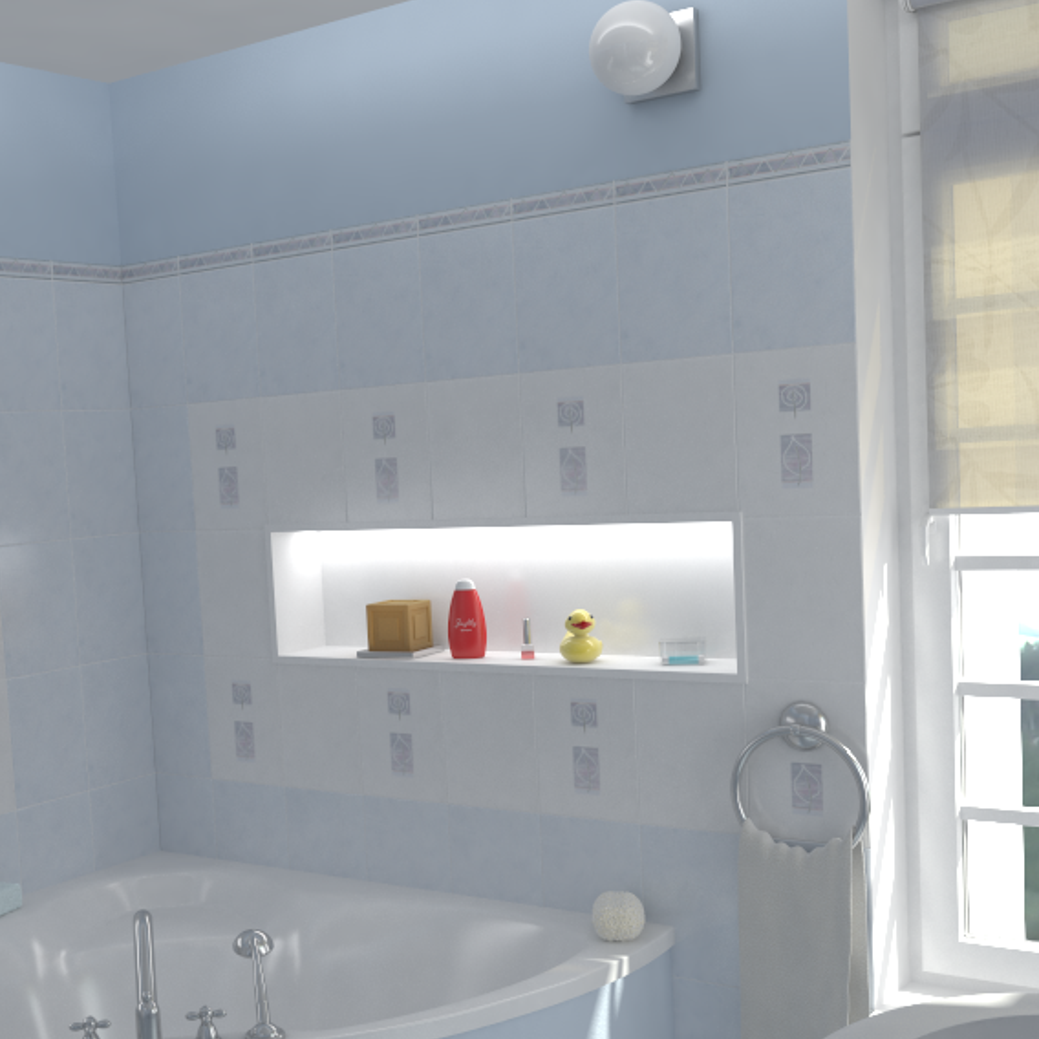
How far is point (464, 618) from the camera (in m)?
3.848
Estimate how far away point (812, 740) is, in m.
3.253
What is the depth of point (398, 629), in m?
3.955
